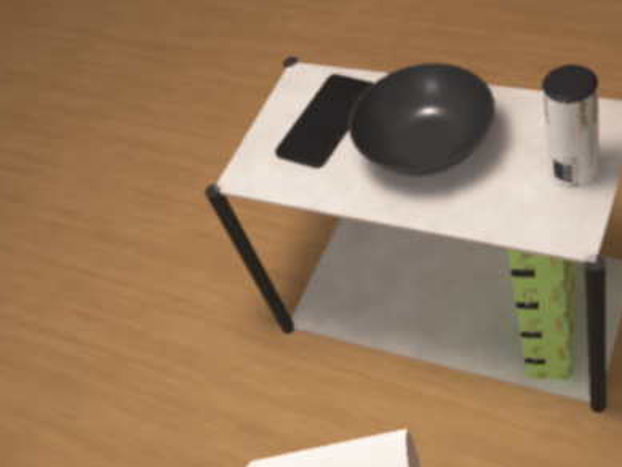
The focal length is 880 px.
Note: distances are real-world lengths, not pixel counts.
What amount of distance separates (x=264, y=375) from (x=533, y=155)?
1.715 feet

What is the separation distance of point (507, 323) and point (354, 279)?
0.24m

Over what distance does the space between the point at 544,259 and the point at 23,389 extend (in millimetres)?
842

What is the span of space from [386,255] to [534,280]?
394 mm

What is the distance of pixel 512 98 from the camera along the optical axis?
40.24 inches

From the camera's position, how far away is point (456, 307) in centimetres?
123.8

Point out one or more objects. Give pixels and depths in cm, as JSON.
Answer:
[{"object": "phone", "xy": [322, 122], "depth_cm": 107.0}, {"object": "bowl", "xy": [422, 119], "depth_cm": 103.4}, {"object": "can", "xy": [571, 123], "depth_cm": 84.1}]

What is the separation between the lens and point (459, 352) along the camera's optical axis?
119.4 cm

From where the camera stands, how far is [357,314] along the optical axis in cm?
127.7

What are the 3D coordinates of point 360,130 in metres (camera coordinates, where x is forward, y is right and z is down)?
(1.006, 0.057, -0.119)

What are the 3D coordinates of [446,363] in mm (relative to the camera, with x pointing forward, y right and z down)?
(1189, 186, 178)

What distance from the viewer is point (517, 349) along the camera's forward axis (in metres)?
1.17

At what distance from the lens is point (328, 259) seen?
4.436ft

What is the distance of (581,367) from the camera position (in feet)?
3.71

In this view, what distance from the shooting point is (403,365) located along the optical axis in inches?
47.72
